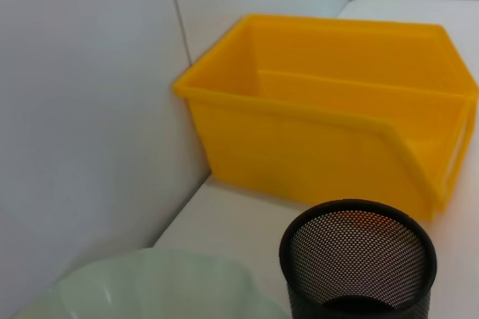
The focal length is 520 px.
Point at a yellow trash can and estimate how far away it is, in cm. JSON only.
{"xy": [315, 111], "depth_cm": 37.7}
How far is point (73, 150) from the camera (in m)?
0.369
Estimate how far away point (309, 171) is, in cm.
42.6
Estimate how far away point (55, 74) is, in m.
0.343
